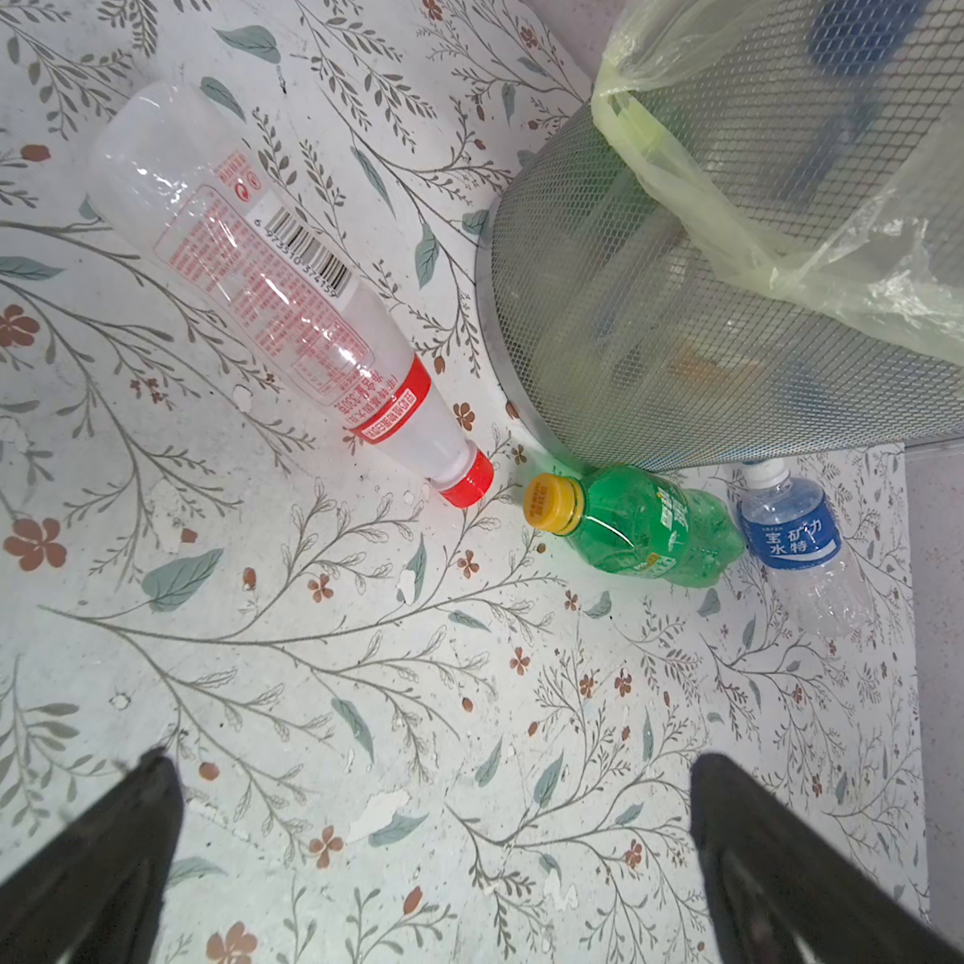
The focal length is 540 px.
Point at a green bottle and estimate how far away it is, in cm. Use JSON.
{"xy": [645, 527], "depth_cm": 30.3}
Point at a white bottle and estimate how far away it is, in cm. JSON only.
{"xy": [179, 189], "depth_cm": 17.9}
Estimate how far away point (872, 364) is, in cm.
19.4
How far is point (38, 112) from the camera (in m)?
0.214
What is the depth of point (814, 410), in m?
0.225
